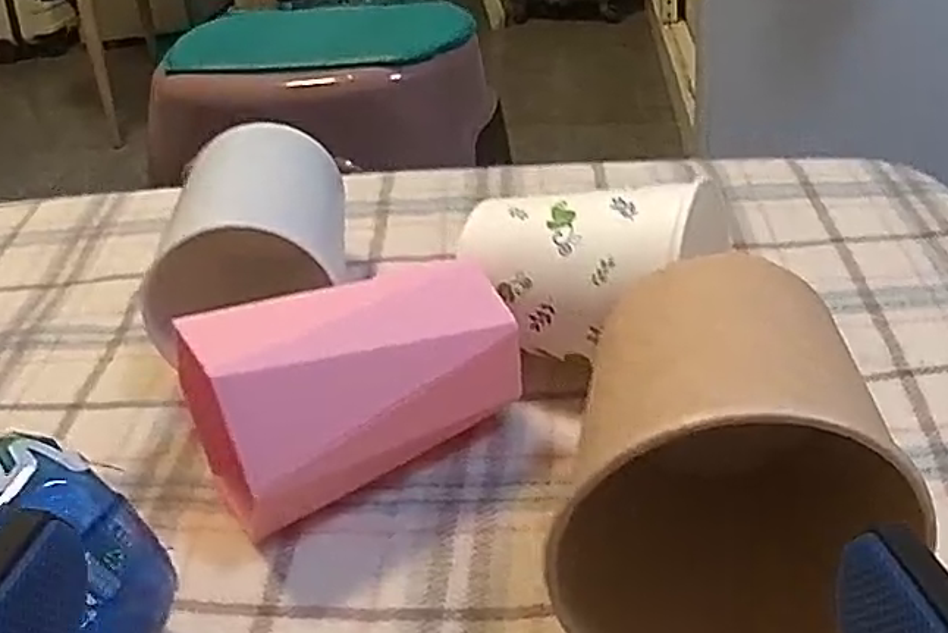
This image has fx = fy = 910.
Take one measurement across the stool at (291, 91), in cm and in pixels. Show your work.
Actual size ≈ 31.5 cm
Endpoints: (152, 100), (486, 80)
Size in the image = √((486 − 152)² + (100 − 80)²) = 335 px
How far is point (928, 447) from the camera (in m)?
0.26
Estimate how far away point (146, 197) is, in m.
0.47
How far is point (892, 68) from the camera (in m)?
1.18
